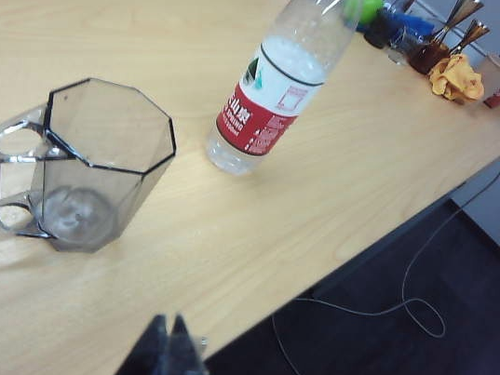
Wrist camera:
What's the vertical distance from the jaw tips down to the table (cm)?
18.8
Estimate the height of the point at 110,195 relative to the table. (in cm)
8.2
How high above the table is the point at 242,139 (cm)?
4.4
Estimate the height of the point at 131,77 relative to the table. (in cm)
0.0
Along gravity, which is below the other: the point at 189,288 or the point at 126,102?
point at 189,288
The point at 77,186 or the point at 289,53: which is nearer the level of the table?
point at 77,186
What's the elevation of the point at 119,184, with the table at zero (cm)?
9.5
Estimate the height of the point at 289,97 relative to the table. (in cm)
10.7
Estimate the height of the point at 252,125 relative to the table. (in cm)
6.4
